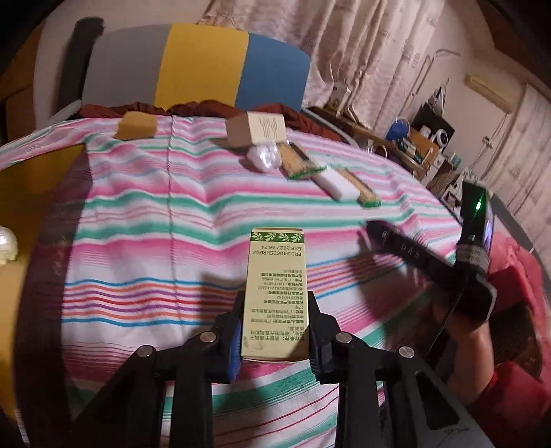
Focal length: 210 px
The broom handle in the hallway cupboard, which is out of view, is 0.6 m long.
<question>Tell me how far into the scene the striped tablecloth at pixel (x=145, y=214) sits, measured from the camera. (in cm) Number only.</question>
<answer>16.5</answer>
<question>Please report the distance between the lens and point (x=158, y=402). (in cm) Number only.</question>
<answer>4.6</answer>
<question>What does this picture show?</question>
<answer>It shows a black gripper holding a small printed box indoors, with other small items spread out in front of it.</answer>
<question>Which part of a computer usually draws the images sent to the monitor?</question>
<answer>The graphics processor (GPU).</answer>
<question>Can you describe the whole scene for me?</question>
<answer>A black gripper holds a slim, pale box with printed text over a surface covered in a striped cloth. Several small items sit further back on the cloth, and another black gripper is on the right. Behind them are a panelled backrest, patterned curtains and a cluttered area by the wall.</answer>
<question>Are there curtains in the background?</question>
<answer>Yes, there are.</answer>
<question>What is the direct line distance between point (x=256, y=135) and the striped tablecloth at pixel (x=145, y=214) in cm? Number only.</question>
<answer>19.8</answer>
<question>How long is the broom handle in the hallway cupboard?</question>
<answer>The broom handle is 0.6 m long.</answer>
<question>Estimate the extra distance from the camera to point (x=419, y=132) compared with point (x=373, y=324). (in cm) Number only.</question>
<answer>154.7</answer>
